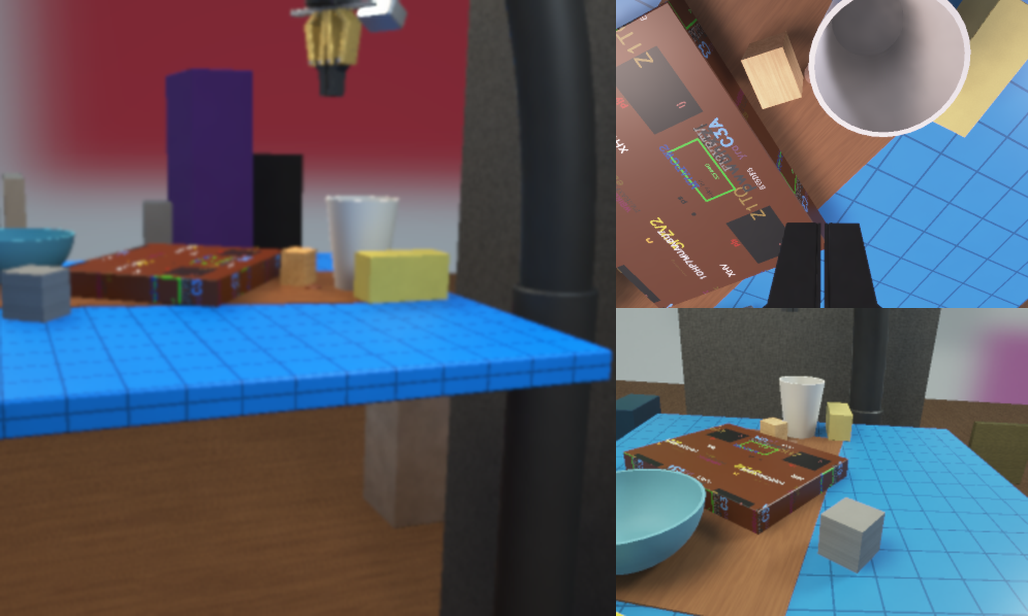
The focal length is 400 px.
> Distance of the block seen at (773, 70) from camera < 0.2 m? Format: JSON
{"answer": false}
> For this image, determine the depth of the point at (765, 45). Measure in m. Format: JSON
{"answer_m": 0.286}
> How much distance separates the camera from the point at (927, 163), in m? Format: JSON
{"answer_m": 0.370}
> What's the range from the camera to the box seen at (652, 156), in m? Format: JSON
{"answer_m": 0.326}
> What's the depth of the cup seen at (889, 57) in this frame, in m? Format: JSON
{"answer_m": 0.297}
